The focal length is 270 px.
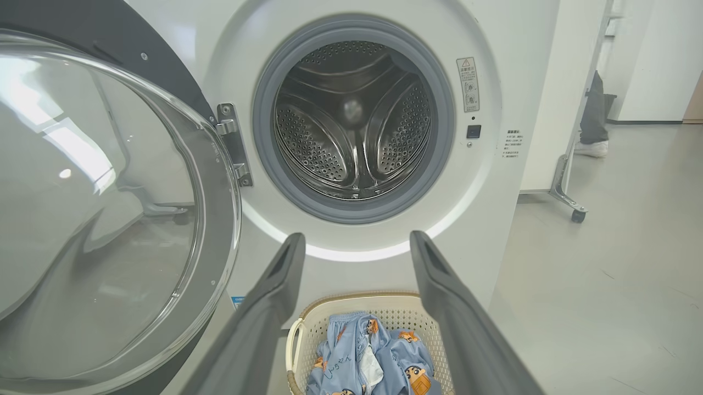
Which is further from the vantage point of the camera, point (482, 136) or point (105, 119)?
point (482, 136)

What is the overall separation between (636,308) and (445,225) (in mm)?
688

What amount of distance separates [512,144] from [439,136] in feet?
0.376

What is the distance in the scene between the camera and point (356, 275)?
0.536m

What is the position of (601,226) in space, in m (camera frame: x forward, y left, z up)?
(1.072, -1.026, -0.074)

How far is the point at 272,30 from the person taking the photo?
1.158ft

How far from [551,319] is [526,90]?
1.949 feet

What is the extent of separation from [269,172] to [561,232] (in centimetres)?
112.3

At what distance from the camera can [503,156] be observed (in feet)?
1.427

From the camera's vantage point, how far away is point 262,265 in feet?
1.695

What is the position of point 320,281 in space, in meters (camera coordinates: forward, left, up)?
(0.542, 0.066, -0.147)

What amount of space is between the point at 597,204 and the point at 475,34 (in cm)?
135.2

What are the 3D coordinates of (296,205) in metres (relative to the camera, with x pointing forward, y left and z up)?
(0.485, 0.102, 0.007)

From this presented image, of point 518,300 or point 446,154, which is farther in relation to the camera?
point 518,300

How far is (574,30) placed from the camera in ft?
2.923

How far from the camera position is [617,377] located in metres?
0.533

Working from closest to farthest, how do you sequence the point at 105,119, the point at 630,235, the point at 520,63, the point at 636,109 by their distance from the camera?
1. the point at 105,119
2. the point at 520,63
3. the point at 630,235
4. the point at 636,109

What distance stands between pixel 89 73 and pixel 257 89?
0.208m

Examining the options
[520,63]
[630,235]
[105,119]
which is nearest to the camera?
[105,119]

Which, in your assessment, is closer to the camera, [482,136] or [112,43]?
[112,43]

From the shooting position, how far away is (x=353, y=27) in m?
0.360

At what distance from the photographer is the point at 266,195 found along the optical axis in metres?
0.471

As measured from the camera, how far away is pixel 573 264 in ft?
2.813
